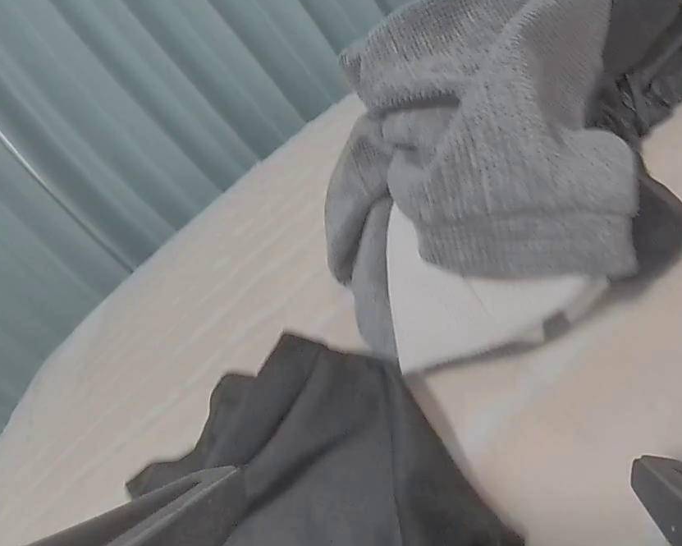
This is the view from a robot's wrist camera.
Query: What's the distance from my viewpoint to the spot at pixel x=355, y=233? I need it in m.
Result: 0.269
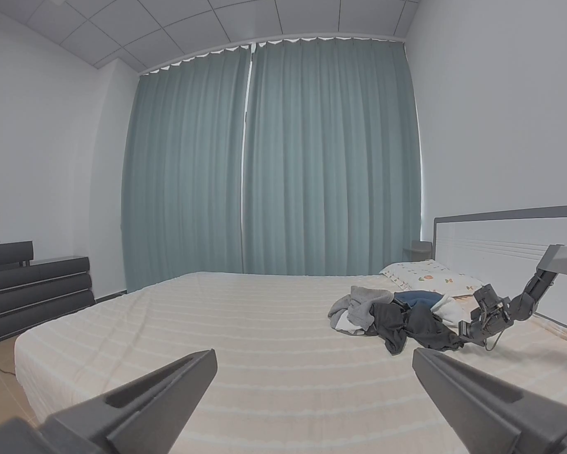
Query: What's the distance from my viewpoint to the spot at pixel x=479, y=272? I need it in m.
Result: 0.862
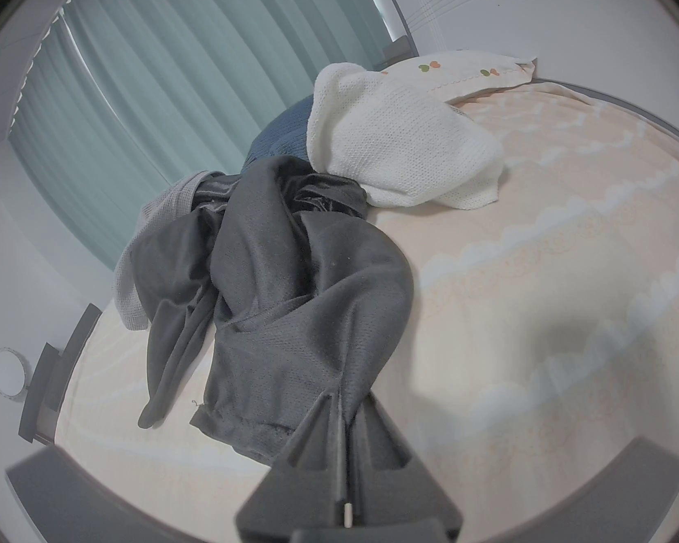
Query: What's the distance from my viewpoint to the spot at pixel x=228, y=188? I need it in m.
Result: 0.225
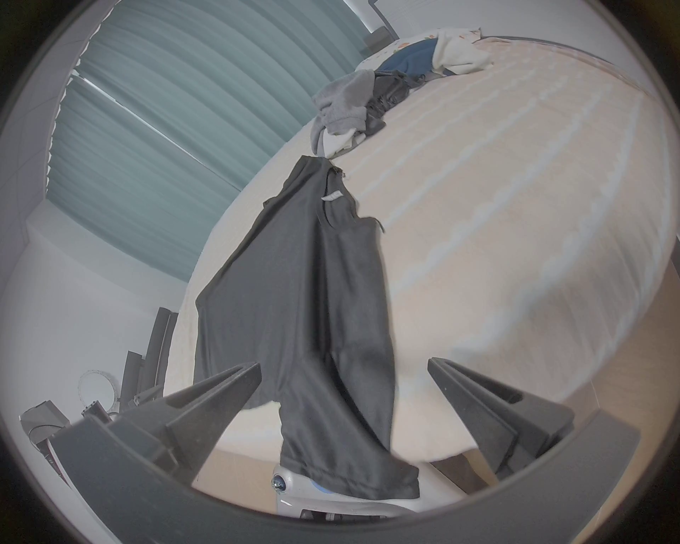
Query: What's the distance from my viewpoint to the spot at pixel x=373, y=383? I need it in m.
Result: 0.130
